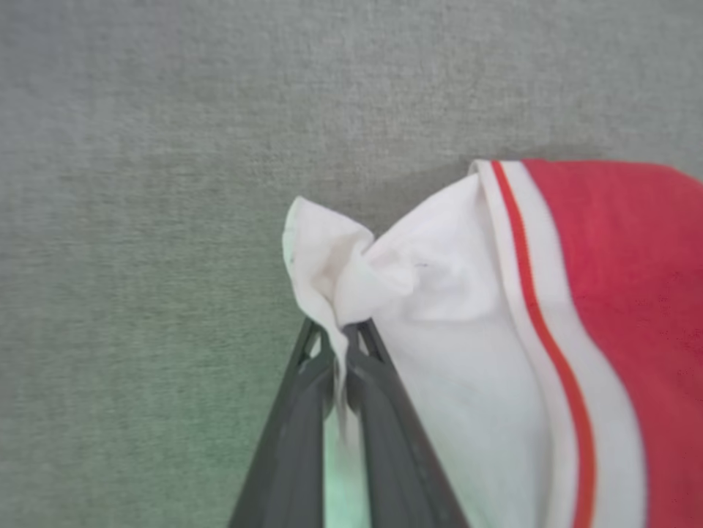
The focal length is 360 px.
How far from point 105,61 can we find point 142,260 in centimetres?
7.5

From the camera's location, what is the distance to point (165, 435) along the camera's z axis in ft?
0.416

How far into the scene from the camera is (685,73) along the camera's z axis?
0.560 ft

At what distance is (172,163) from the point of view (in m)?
0.128

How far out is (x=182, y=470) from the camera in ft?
0.419

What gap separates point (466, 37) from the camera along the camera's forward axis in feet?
0.489

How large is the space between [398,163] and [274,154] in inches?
1.88

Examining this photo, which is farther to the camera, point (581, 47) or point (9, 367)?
point (581, 47)

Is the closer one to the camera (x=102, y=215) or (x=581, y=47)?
(x=102, y=215)

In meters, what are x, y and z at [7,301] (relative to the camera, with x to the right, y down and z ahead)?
(-0.120, 0.013, 0.119)

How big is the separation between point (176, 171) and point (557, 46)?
17.0 centimetres

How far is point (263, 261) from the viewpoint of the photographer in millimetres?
132

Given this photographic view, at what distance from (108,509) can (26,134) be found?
13.7cm

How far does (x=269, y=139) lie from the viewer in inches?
5.27

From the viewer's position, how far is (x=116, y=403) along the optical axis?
4.89 inches

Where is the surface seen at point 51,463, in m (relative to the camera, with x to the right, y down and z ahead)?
(-0.106, 0.070, 0.121)

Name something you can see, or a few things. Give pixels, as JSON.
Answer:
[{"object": "white sleeve", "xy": [445, 293]}]
